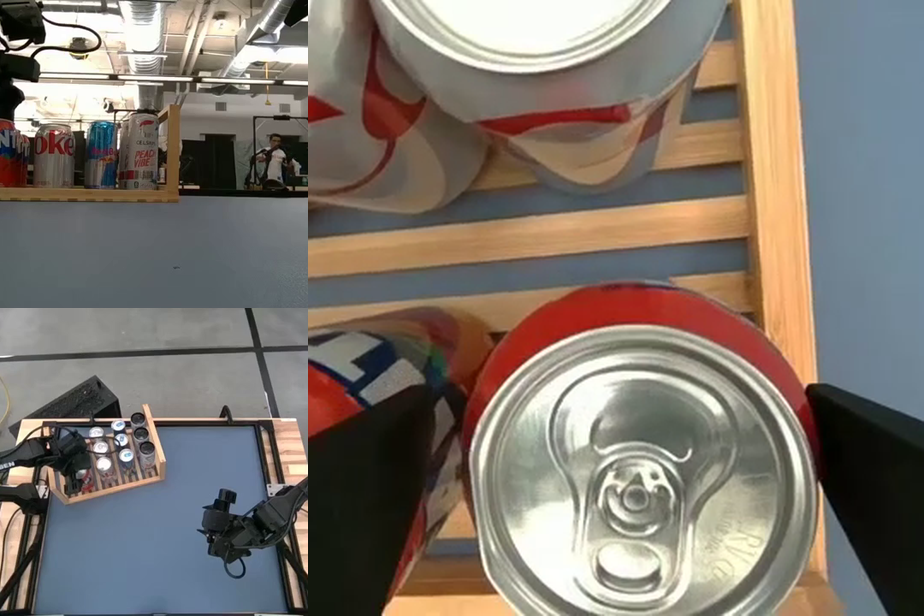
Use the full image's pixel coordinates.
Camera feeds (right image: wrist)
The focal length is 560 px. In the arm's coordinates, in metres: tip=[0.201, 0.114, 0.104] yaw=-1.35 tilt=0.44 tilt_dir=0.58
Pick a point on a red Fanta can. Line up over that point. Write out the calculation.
Red Fanta can: at (640, 480)
Going straight down, the gripper lands at: (619, 409)
Offset right in the picture ≈ 0.005 m
Offset up in the picture ≈ -0.009 m
Picture right, in the arm's axes = (cos(yaw), sin(yaw)) = (cos(-1.35), sin(-1.35)) = (0.219, -0.976)
Picture up, in the arm's axes = (-sin(yaw), cos(yaw)) = (0.976, 0.219)
Move = offset right * picture right + offset up * picture up = 0.005 * (0.219, -0.976) + (-0.009) * (0.976, 0.219) = (-0.008, -0.007) m
Goal = tip + move = (0.201, 0.114) + (-0.008, -0.007) = (0.193, 0.107) m
Distance to move = sqrt((-0.008)^2 + (-0.007)^2) = 0.011 m
Lined up already (within 0.02 m)? 0.011 < 0.02, so yes
